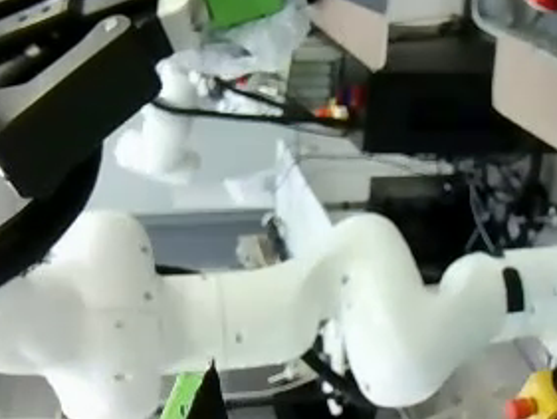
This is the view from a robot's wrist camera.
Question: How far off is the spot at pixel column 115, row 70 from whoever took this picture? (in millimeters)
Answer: roughly 215 mm

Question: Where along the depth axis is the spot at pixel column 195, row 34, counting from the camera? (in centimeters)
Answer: roughly 23.0 cm

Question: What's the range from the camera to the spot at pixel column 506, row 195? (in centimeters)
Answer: roughly 271.6 cm

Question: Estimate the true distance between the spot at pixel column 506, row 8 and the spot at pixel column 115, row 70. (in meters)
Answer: roughly 0.700 m

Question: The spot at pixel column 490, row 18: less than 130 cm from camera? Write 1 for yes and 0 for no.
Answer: 1

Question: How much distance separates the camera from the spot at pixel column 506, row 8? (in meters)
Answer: roughly 0.809 m

